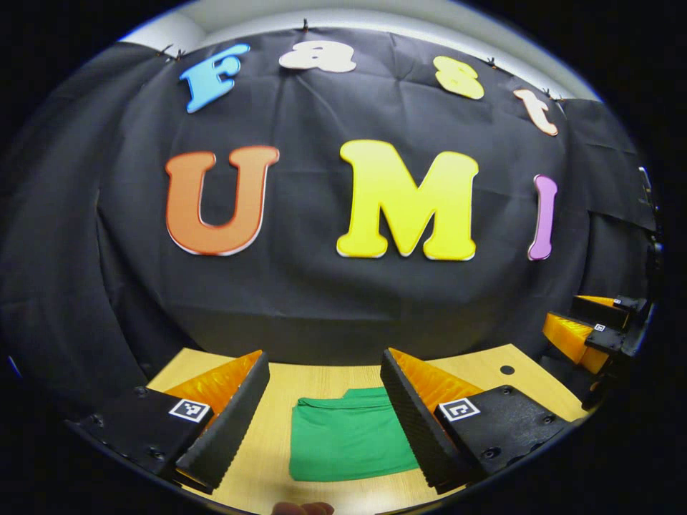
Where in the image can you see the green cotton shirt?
(350, 437)

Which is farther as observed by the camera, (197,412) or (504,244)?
(504,244)

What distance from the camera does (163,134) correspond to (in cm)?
40.8

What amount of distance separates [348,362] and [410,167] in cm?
56.6

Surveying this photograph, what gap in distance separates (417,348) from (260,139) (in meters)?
0.720

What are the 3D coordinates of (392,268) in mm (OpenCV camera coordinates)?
(108, 27, 495)

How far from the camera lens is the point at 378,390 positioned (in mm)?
436

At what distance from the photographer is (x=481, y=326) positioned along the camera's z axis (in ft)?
1.807

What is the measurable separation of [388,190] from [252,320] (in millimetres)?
460

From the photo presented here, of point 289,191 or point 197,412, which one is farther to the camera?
point 289,191

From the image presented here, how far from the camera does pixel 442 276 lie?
0.501 metres

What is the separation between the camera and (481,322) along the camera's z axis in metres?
0.544

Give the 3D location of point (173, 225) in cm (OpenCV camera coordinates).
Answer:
(-41.6, -9.2, 44.5)

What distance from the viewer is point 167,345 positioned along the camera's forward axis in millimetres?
494

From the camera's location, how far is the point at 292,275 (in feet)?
1.590

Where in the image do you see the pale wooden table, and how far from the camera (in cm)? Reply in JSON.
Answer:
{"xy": [318, 379], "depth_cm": 47.6}

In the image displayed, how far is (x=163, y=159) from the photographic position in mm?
423

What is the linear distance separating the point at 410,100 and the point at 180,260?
2.479 feet

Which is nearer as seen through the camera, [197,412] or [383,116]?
[197,412]
